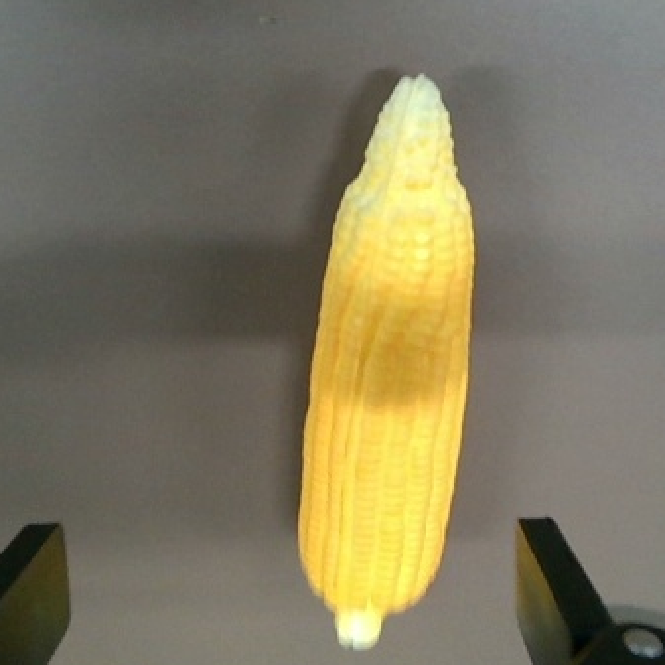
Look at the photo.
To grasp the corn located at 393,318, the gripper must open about 4.3 centimetres.
